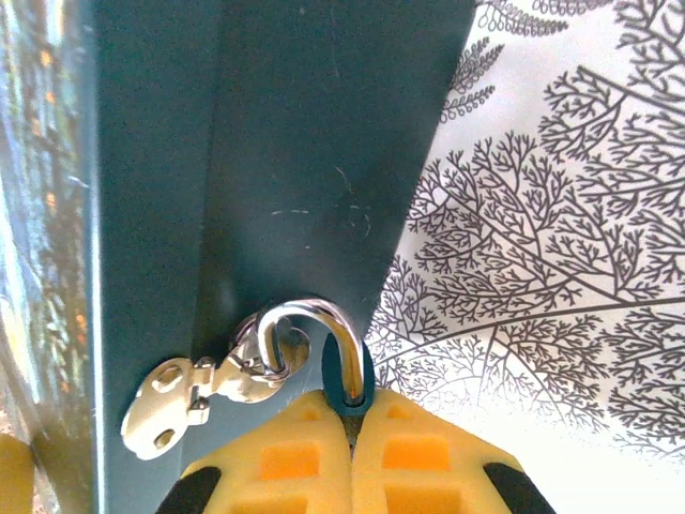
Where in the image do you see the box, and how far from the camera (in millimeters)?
[268,160], 61 millimeters

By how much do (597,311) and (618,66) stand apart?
0.045m

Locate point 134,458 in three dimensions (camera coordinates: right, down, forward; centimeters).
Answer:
(-3.8, 3.6, 7.4)

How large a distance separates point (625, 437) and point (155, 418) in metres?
0.089

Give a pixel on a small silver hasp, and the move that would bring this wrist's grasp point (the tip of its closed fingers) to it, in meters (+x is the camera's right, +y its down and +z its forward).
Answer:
(177, 404), offset (-0.030, -0.010, -0.022)

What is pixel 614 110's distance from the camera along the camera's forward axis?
7.4cm

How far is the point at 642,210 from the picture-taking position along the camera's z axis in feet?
0.242

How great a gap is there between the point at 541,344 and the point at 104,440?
85mm

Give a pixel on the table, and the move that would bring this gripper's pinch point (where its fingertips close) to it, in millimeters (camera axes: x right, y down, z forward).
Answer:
(557, 215), offset (41, -44, -10)

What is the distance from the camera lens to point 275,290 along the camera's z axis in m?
0.077

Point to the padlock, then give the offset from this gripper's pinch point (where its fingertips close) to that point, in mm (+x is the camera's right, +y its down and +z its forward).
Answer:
(348, 393), offset (-1, -8, -9)

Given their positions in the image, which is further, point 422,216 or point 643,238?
point 422,216

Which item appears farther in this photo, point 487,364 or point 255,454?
point 487,364

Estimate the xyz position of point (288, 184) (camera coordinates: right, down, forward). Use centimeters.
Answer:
(-0.9, -1.1, 6.6)

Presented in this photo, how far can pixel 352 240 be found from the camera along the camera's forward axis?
0.089 m

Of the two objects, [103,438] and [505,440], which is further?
[505,440]

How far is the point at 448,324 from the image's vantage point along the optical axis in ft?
0.346

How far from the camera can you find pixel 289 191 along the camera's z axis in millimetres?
67

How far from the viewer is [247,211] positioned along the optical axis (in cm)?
6.3

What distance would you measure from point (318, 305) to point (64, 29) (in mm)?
52

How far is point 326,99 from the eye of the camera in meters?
0.063
